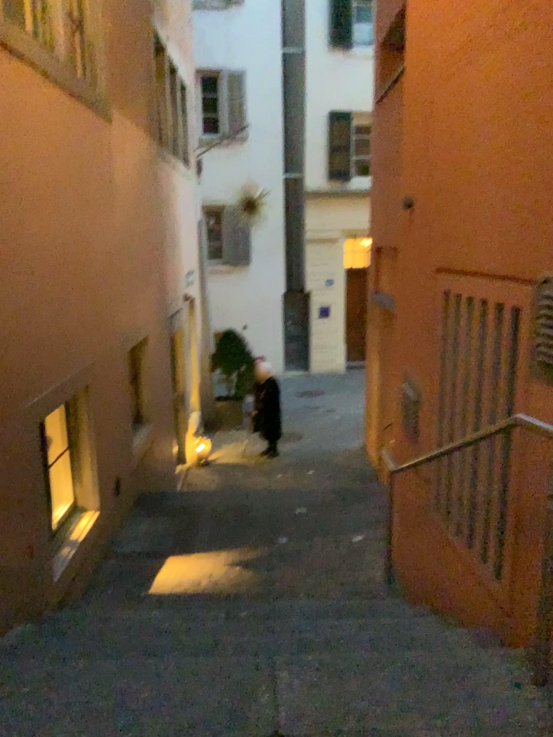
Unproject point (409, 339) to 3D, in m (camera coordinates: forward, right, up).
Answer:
(3.53, 0.77, 0.12)

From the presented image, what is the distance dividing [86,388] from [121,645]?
7.44 ft

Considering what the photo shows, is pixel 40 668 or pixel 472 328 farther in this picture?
pixel 472 328

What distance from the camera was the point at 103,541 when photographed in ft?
15.0

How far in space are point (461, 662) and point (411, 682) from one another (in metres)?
0.25

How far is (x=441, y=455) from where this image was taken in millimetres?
3045

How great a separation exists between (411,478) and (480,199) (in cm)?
167

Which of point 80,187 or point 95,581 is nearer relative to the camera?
point 95,581

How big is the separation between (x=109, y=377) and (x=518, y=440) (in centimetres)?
353

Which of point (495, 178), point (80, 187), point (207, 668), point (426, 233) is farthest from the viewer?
point (80, 187)

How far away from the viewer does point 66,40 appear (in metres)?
4.01

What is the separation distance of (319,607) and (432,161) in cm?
227

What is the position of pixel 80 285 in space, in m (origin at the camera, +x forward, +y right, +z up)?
(4.18, -1.32, 0.51)

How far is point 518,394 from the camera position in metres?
2.25

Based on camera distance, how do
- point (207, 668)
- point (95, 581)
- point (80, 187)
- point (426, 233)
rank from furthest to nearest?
point (80, 187) → point (95, 581) → point (426, 233) → point (207, 668)

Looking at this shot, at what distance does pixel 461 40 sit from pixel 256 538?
3610 mm

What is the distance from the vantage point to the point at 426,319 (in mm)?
3139

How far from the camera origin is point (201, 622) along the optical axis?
8.89 ft

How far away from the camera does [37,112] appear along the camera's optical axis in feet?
11.1

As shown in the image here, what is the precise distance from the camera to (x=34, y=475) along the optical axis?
10.7 ft

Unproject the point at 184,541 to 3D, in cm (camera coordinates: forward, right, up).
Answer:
(473, -70, -139)

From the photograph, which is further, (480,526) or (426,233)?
(426,233)

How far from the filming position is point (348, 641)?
2.45 m
